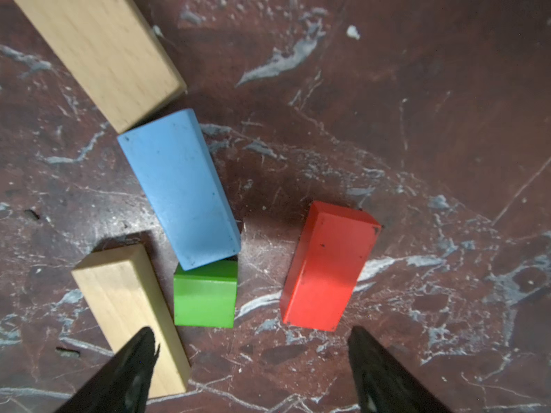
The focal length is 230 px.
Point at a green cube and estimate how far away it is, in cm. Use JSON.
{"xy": [204, 296], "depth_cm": 11.4}
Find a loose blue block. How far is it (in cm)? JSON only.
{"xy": [179, 191], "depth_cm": 9.5}
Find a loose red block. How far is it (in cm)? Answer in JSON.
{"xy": [326, 267], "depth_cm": 11.2}
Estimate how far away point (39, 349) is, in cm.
14.4
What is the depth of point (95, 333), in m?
0.141
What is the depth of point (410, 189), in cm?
11.5
